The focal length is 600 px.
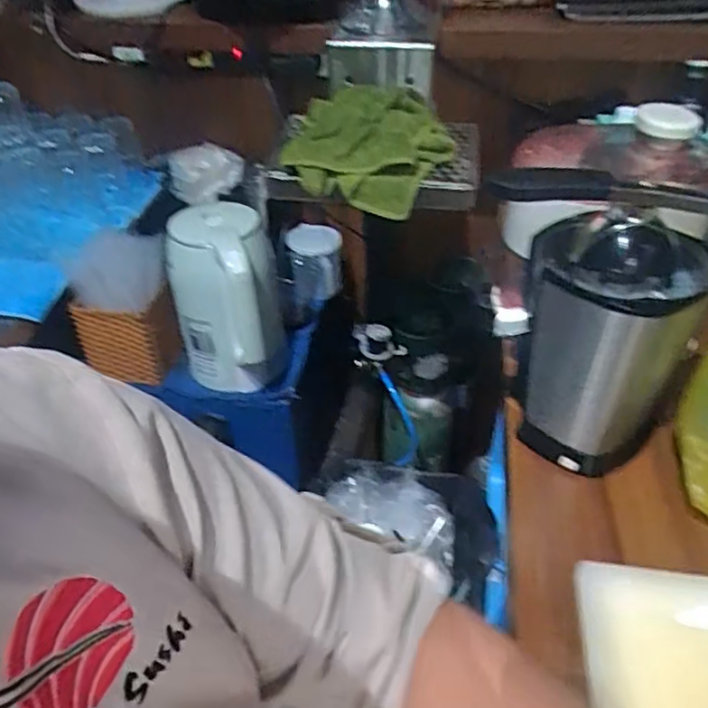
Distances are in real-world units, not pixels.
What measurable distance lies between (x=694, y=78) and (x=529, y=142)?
285mm

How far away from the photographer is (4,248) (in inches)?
38.97

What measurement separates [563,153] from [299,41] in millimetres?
378

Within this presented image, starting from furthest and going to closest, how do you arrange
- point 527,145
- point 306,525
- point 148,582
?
point 527,145 > point 306,525 > point 148,582

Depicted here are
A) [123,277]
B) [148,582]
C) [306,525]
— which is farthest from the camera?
[123,277]

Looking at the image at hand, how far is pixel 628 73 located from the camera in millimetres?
796

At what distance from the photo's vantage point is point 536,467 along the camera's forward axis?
0.648 metres

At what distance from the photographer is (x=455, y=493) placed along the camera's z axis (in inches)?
42.00

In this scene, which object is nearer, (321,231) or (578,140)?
(578,140)

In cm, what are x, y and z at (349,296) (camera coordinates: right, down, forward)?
(-0.8, -10.6, 111.1)

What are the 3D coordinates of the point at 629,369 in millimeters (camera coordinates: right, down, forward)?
(250, 14, 544)

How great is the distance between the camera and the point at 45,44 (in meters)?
1.033

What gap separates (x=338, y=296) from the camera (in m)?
1.113

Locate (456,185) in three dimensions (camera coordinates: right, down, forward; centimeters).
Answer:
(10.9, -17.8, 63.6)

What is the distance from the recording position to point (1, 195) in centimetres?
98.2

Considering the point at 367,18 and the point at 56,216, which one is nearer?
the point at 367,18

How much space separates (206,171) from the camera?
1061 mm

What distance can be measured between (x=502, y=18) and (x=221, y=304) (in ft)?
1.779

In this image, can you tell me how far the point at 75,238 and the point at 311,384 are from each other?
0.495 m

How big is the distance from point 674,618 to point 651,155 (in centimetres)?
45.2

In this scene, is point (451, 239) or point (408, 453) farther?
point (408, 453)

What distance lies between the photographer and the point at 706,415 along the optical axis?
21.96 inches

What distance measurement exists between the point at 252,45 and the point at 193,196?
30.1 centimetres
